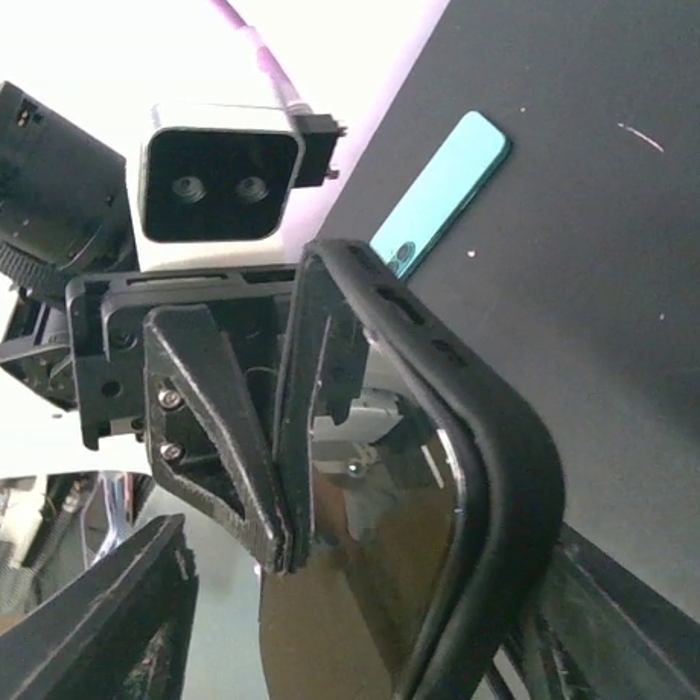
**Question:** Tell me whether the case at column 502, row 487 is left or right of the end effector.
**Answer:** Right

